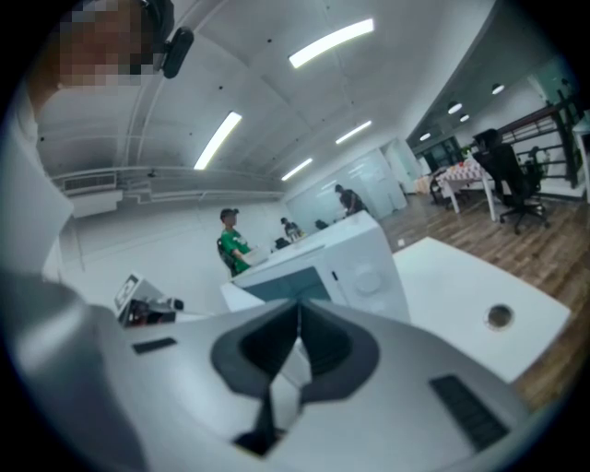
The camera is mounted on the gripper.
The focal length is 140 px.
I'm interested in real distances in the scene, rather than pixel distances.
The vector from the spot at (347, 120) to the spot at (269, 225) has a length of 476.5 cm.
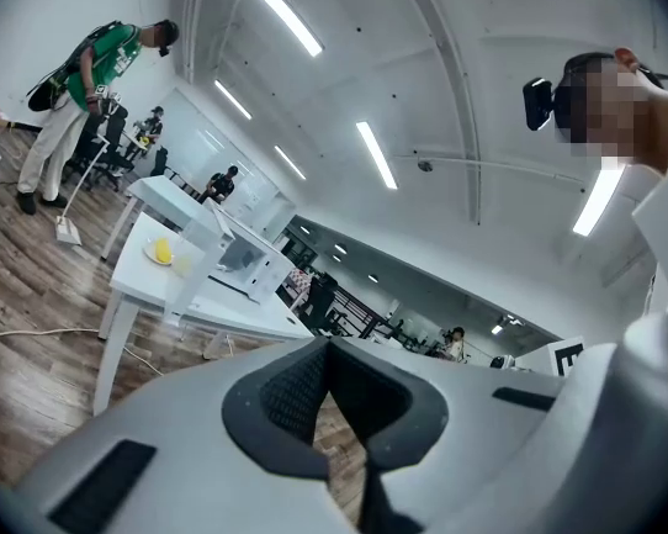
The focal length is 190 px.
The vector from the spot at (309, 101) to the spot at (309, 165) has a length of 253.8 cm.
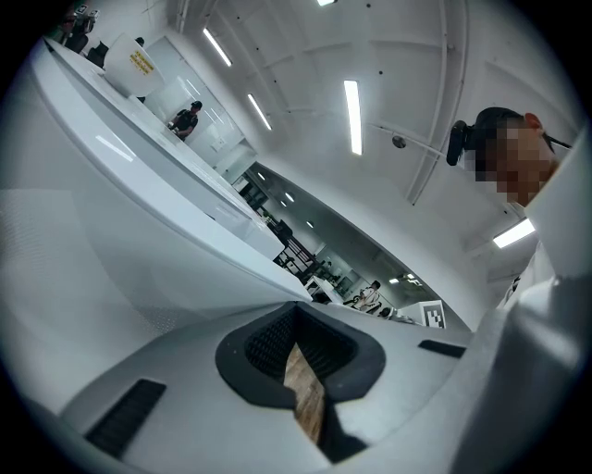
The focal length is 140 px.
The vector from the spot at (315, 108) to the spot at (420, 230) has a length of 376.5 cm.
